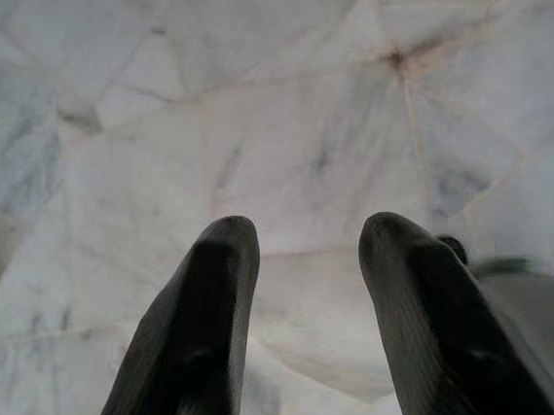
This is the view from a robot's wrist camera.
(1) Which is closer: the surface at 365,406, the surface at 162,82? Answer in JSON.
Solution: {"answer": "surface at 365,406"}
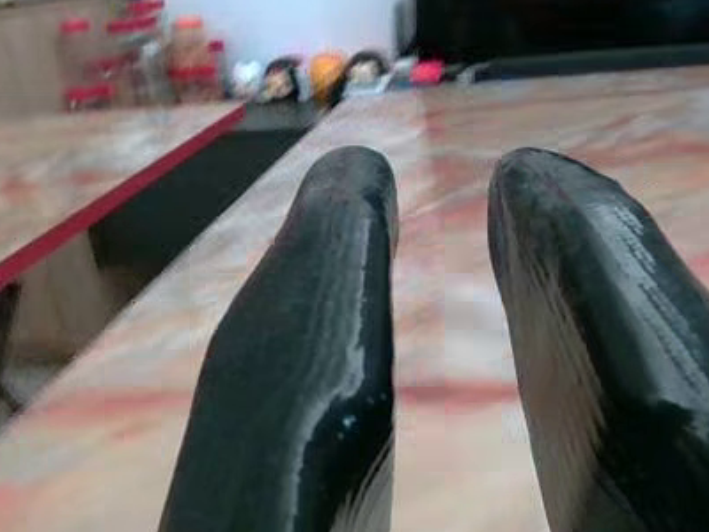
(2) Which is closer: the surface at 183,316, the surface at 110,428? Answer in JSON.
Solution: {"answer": "surface at 110,428"}
